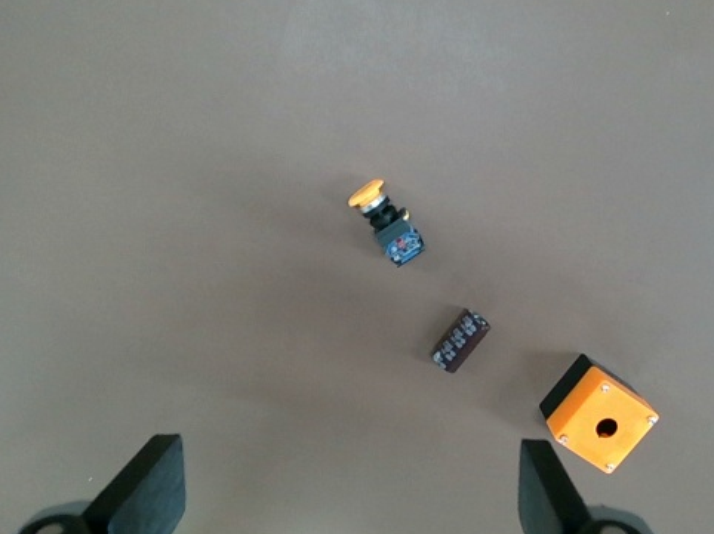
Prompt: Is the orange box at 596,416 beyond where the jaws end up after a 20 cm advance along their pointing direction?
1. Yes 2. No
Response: 1.

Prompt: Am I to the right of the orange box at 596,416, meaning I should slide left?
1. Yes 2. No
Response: 2.

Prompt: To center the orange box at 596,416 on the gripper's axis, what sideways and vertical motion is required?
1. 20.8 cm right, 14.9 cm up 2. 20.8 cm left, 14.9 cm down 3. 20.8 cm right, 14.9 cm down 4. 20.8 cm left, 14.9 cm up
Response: 3.

